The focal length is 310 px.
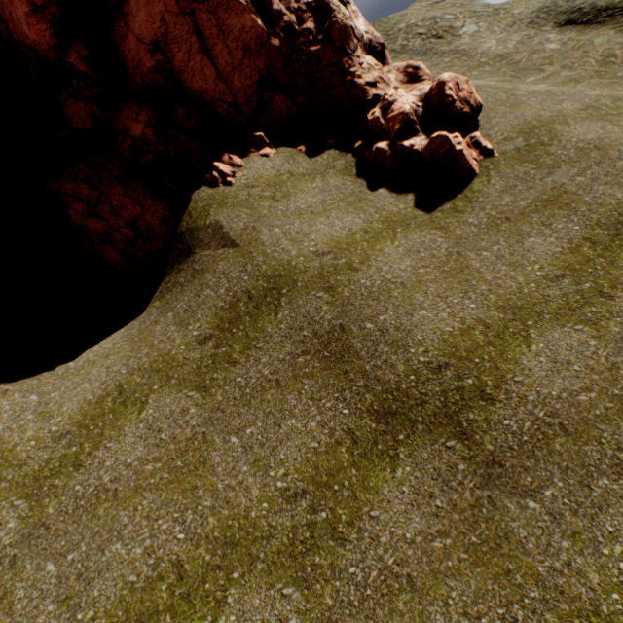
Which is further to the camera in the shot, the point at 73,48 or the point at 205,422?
the point at 73,48

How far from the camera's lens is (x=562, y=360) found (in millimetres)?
4973

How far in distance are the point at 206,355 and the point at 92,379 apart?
248 centimetres

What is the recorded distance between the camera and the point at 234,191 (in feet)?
26.9

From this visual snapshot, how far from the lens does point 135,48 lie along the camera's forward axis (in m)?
7.86

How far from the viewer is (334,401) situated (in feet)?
17.3

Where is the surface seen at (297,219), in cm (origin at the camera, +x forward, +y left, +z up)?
(753, 34, 222)

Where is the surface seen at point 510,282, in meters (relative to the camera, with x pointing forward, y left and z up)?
(5.91, -3.78, 0.54)

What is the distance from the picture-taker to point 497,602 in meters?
3.81

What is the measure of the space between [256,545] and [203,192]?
7.80 m

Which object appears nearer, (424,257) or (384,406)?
(384,406)

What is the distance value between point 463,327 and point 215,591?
213 inches

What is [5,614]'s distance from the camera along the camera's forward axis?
13.7ft

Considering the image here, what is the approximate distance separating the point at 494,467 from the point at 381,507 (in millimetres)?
1727

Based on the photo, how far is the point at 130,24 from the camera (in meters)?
7.59

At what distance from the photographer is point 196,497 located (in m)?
4.79

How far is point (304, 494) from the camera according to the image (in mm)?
4668

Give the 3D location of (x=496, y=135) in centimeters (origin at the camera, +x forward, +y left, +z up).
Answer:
(822, -489, 464)

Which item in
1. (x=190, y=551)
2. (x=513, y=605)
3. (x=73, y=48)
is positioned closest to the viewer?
(x=513, y=605)

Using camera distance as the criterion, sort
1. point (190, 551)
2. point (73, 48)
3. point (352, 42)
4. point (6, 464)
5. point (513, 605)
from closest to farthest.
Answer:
point (513, 605), point (190, 551), point (6, 464), point (73, 48), point (352, 42)

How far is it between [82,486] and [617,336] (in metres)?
9.02

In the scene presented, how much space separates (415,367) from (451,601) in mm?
2977

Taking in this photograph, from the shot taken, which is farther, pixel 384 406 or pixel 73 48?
pixel 73 48
